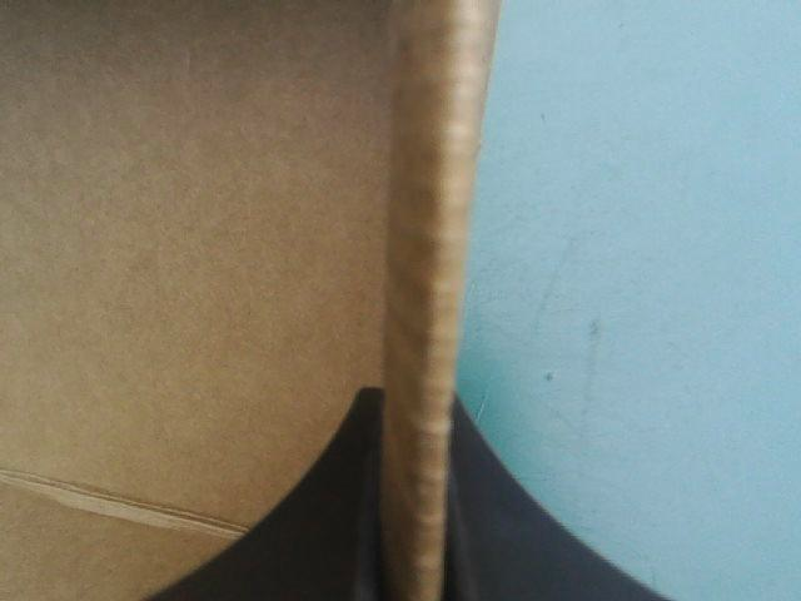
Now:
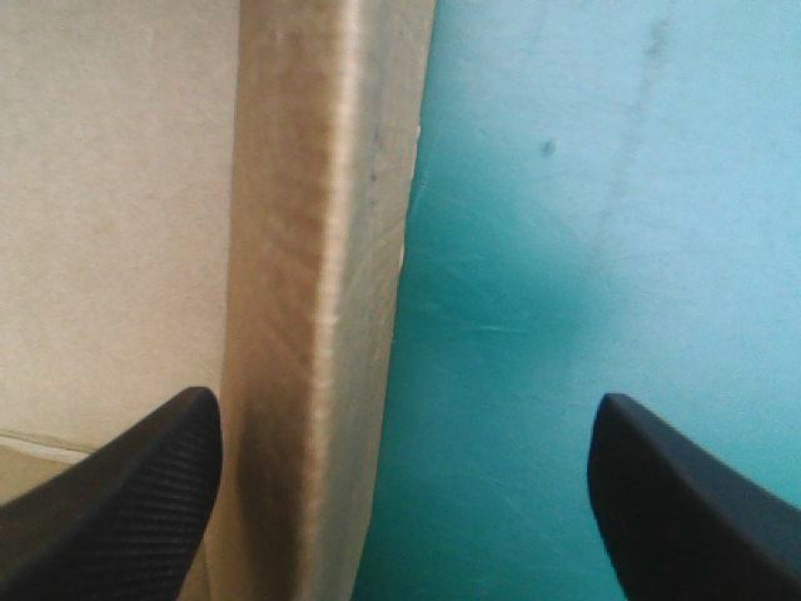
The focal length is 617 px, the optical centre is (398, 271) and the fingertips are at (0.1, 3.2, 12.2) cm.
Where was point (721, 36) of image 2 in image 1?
[625, 326]
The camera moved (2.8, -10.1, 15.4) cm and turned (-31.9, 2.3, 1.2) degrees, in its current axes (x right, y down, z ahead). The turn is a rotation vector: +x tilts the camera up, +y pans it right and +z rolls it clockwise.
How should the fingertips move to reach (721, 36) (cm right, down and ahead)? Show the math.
In image 1: (625, 326)
Lens distortion: small
Corrected for the turn = (625, 326) rotated by (31.9, -2.3, -1.2) degrees = (619, -44)
Parallax in x = 619 - 721 = -102 px
Pixels from centre = 619 - 398 = 221 px
Depth = (focal length * move right - pixels from centre * move ahead) / parallax = (617 * 2.8 - 221 * 15.4) / (-102) = (1727.6 - 3403.4) / (-102) = -1675.8 / (-102) = 16.4 cm
Right of the camera = (x - centre x) * depth / focal length = (721 - 398) * 16.4 / 617 = 8.6 cm
Down from the camera = (y - centre y) * depth / focal length = (36 - 271) * 16.4 / 617 = -6.2 cm
Offset = (right, down, depth) - fingertips = (8.6, -6.2, 16.4) - (0.1, 3.2, 12.2) = (8.5, -9.4, 4.2) cm
Between the fingers? no
